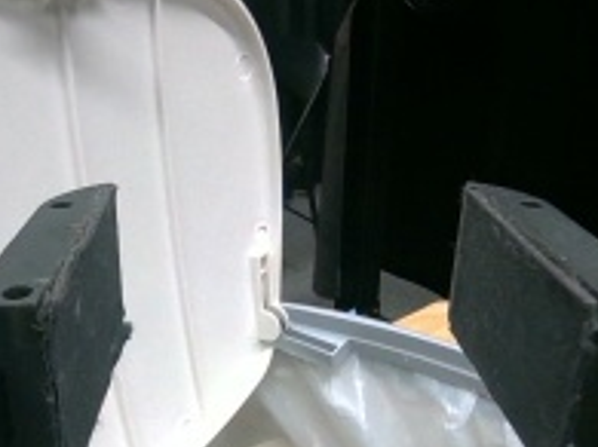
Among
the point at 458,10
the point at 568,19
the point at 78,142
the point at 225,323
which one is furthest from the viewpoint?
the point at 458,10

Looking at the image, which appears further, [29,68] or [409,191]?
[409,191]

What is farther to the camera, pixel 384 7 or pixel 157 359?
pixel 384 7

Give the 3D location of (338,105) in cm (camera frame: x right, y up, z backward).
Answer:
(8.7, 26.6, -153.5)

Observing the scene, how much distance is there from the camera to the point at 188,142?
201 mm

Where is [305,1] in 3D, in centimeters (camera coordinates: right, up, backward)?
(1.7, 83.1, -254.4)

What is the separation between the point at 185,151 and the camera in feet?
0.660

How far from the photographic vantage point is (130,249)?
188 mm

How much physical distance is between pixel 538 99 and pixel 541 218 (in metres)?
1.221

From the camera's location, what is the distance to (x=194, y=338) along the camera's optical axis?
220 mm

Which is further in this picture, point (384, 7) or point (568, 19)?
point (384, 7)

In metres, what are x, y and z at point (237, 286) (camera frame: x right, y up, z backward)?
(-0.022, -0.023, -0.237)

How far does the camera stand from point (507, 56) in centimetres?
127.1

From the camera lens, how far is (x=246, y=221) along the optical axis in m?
0.236

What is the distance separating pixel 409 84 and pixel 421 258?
388 mm

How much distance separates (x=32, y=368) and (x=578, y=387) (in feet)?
0.212

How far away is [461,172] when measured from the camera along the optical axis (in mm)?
1403

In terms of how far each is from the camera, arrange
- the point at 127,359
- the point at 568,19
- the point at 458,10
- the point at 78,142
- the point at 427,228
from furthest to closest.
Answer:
the point at 427,228 > the point at 458,10 > the point at 568,19 > the point at 127,359 > the point at 78,142

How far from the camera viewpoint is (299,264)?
227.2cm

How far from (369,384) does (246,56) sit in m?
0.123

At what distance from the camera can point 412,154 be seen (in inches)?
58.71

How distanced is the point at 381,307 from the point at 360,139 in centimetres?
42.9

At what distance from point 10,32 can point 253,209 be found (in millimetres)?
114
